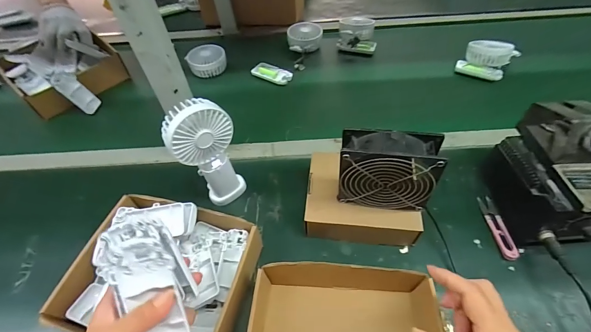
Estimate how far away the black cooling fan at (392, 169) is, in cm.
39.8
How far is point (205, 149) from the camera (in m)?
0.423
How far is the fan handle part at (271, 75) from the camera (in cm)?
71.4
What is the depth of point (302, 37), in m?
0.748
